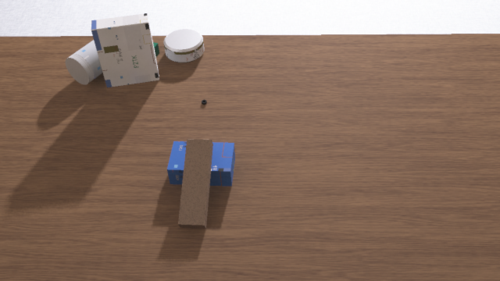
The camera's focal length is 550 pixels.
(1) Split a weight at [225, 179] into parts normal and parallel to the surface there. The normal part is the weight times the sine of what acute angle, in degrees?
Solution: Around 0 degrees.
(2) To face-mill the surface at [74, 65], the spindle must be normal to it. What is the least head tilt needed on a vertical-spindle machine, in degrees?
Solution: Around 90 degrees.
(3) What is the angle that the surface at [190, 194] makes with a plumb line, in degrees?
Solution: Around 67 degrees.
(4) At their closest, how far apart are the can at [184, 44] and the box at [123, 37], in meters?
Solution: Around 0.039 m.
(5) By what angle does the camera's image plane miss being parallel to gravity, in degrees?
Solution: Around 45 degrees.
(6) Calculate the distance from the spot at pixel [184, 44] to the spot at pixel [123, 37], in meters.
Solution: Around 0.153 m.
